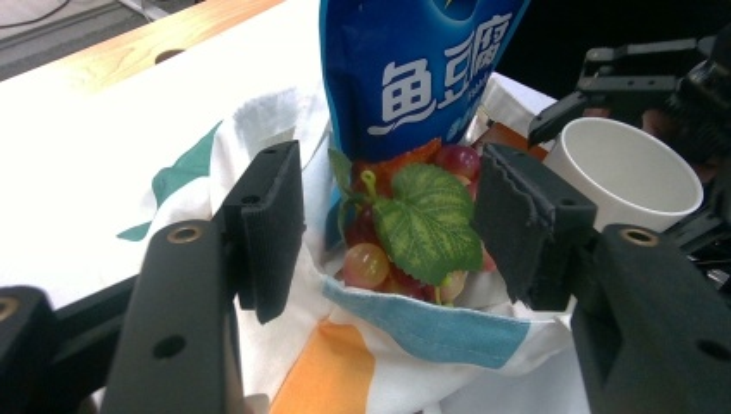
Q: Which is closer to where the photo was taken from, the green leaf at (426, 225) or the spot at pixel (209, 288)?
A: Going with the spot at pixel (209, 288).
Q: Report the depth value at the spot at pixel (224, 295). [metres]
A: The camera is 0.063 m from the spot at pixel (224, 295).
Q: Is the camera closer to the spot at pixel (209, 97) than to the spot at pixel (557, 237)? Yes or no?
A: no
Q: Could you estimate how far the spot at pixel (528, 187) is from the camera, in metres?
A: 0.088 m from the camera.
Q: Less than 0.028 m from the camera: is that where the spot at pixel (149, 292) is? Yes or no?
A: no
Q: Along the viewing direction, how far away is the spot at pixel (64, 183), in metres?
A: That's 0.294 m.
